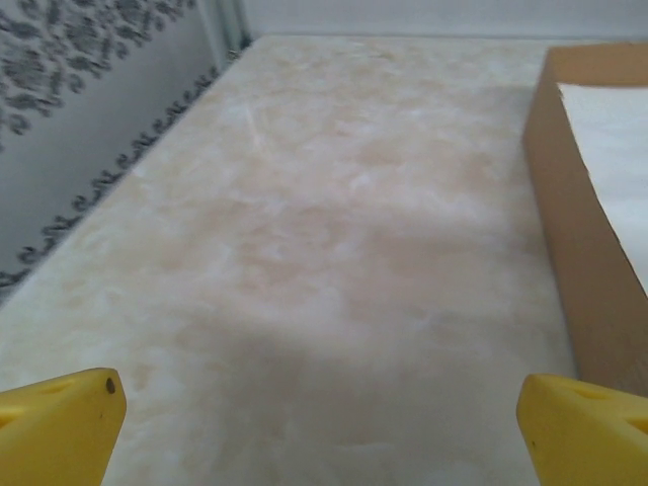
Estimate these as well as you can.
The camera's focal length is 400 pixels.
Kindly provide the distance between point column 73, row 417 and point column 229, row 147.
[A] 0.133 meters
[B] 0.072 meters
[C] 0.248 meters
C

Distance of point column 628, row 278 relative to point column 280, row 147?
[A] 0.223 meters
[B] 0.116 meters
A

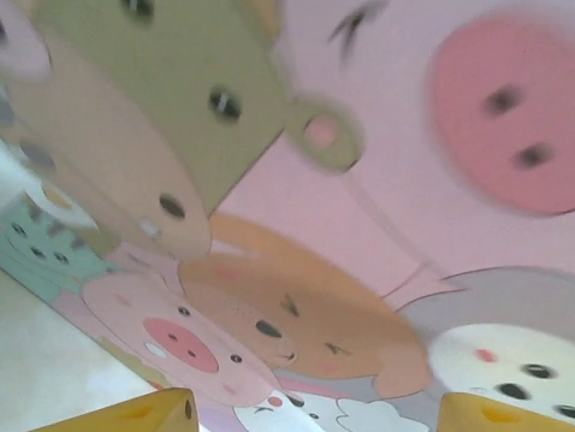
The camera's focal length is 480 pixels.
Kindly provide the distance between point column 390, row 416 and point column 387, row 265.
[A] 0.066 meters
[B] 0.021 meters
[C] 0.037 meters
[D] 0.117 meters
A

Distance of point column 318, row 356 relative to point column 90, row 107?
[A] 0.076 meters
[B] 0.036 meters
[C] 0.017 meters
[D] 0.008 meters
A

